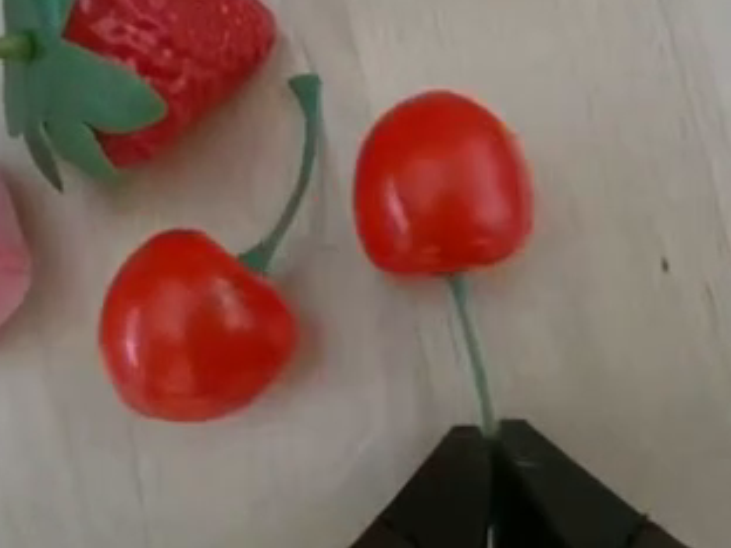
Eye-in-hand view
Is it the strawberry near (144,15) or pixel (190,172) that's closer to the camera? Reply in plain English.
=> Comparing the strawberry near (144,15) with pixel (190,172), the nearer to the camera is the strawberry near (144,15).
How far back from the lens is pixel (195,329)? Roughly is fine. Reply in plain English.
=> The camera is separated from pixel (195,329) by 9cm.
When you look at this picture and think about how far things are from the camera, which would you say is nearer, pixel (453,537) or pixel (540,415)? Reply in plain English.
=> Between pixel (453,537) and pixel (540,415), the lens is nearest to pixel (453,537).
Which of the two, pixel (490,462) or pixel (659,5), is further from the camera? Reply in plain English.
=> Checking pixel (490,462) against pixel (659,5), the farther from the camera turns out to be pixel (659,5).
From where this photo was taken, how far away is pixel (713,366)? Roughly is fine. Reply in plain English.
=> In camera coordinates, pixel (713,366) has a depth of 10cm.
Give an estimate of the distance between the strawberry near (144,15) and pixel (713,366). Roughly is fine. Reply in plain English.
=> The 3D distance between the strawberry near (144,15) and pixel (713,366) comes to 9cm.
